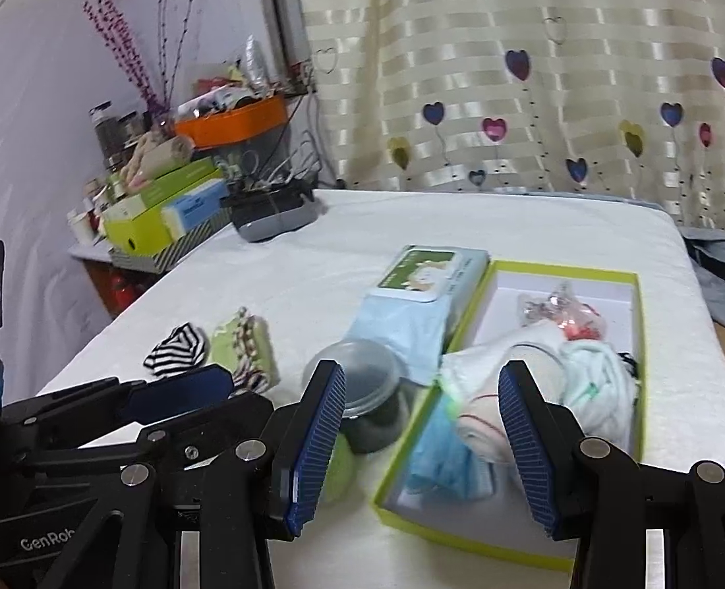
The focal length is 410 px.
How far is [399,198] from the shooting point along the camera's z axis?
2.217 feet

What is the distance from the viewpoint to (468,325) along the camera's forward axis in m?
0.34

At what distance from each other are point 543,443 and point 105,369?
1.765 ft

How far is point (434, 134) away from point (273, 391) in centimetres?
59.9

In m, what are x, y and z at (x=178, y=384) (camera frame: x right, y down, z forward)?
(-0.089, 0.043, 0.178)

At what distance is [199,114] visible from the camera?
889 mm

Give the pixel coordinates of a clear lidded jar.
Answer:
[361, 374]

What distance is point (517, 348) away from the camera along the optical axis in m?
0.25

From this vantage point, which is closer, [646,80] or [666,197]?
[646,80]

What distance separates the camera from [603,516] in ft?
0.17

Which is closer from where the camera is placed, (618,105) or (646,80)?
(646,80)

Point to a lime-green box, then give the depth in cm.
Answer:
(641, 354), 25.8 cm

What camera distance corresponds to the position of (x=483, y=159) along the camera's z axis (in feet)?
2.48

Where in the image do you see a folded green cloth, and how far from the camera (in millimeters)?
(242, 342), 381 millimeters

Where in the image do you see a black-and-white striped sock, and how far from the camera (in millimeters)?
(177,350), 419 millimeters

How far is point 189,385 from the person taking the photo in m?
0.18

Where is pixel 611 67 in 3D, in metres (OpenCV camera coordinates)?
(0.438, -0.410, 0.546)

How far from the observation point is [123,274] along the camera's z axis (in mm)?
1141

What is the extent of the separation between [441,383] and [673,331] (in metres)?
0.23

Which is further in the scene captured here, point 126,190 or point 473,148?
point 126,190

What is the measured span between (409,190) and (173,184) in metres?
0.50
